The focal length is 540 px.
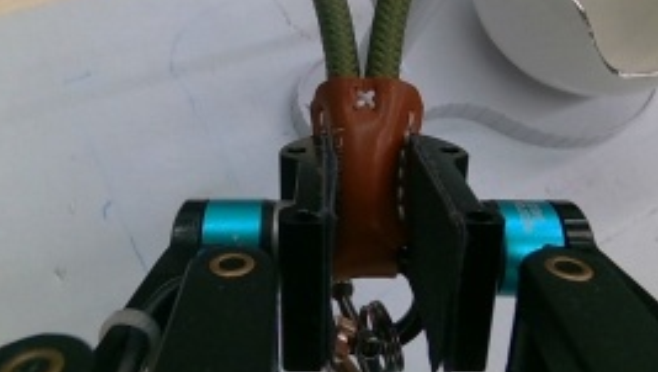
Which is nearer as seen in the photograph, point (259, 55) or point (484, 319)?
point (484, 319)

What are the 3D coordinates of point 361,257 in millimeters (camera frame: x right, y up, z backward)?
(6, -13, -98)

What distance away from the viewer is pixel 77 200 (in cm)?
24.3

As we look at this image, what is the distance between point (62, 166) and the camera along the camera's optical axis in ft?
0.809

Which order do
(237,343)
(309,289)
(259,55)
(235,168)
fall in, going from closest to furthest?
(237,343) < (309,289) < (235,168) < (259,55)

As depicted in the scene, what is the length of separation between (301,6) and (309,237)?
253mm

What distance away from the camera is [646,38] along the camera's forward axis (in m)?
0.298

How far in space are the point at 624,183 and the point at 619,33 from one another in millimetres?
88

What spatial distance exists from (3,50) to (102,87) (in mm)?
51

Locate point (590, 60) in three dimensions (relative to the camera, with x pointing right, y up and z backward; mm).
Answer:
(121, 58, -246)

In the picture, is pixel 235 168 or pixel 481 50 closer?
pixel 235 168

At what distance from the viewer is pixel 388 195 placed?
0.326ft

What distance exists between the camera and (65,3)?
0.270 metres

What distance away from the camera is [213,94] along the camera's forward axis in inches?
10.81

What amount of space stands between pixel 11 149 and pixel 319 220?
8.77 inches

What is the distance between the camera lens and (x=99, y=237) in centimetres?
24.1

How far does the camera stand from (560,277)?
0.227 feet
